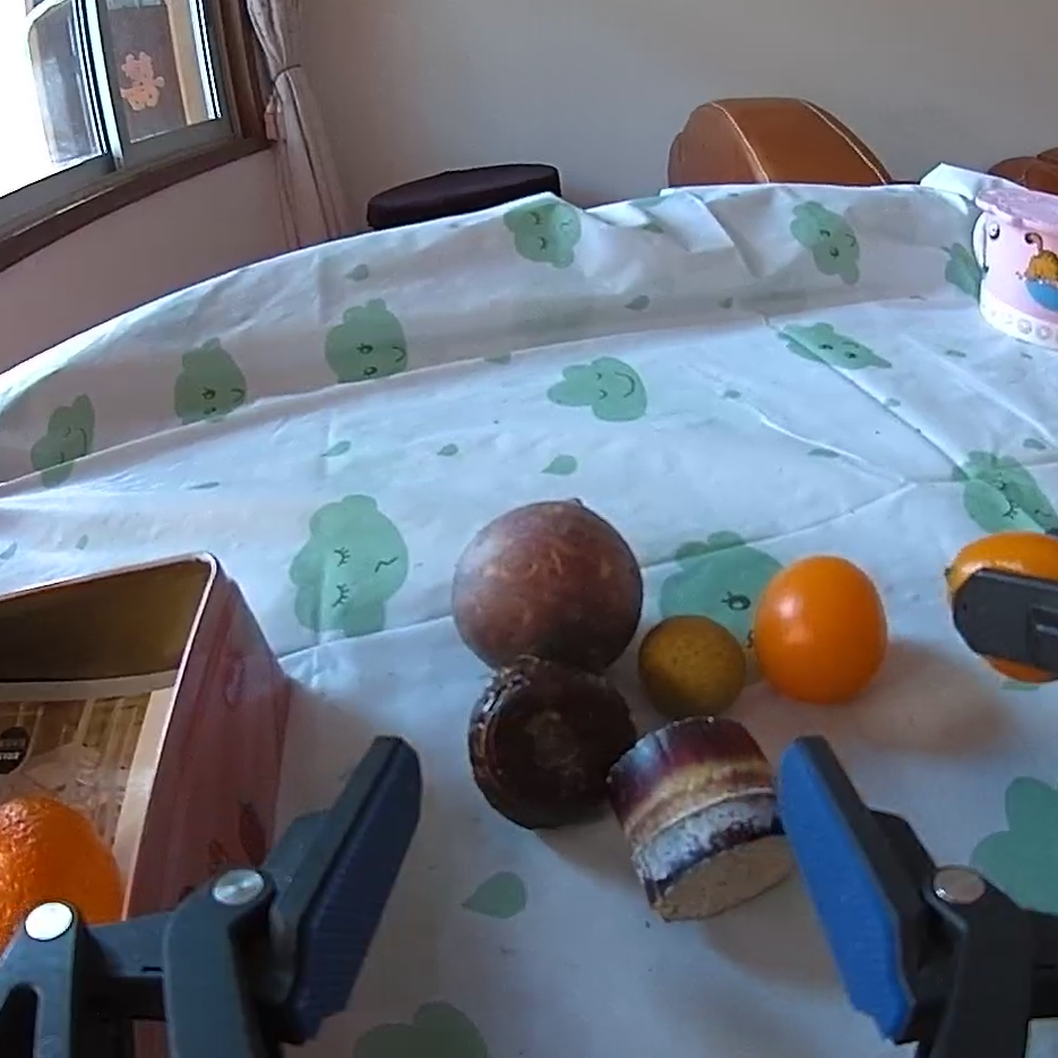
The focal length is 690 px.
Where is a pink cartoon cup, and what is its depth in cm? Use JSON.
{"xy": [1047, 250], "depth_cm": 30.4}
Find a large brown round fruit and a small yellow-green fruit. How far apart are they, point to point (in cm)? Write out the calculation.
Large brown round fruit: pixel (544, 582), depth ~ 15.5 cm
Small yellow-green fruit: pixel (695, 669), depth ~ 16.1 cm
Gap across the image ~ 4.0 cm
Depth gap = 16.1 - 15.5 = 0.6 cm
Total distance = sqrt(gap across the image**2 + depth gap**2) = sqrt(4.0**2 + 0.6**2) = 4.0 cm
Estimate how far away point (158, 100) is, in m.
1.325
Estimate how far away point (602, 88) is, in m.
1.932
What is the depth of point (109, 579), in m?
0.162
